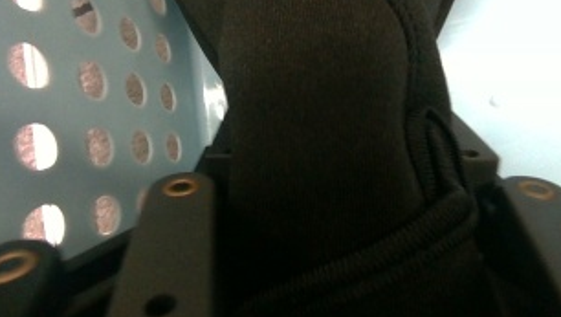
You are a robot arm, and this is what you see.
> What is the distance between the camera and the surface at (180, 140)? Roughly is fine.
Approximately 0.12 m
> Which is nearer to us in this shot, the surface at (297, 99) or the surface at (539, 70)?
The surface at (297, 99)
> Depth estimate for the surface at (539, 220), please. Roughly is fine.
Approximately 0.06 m
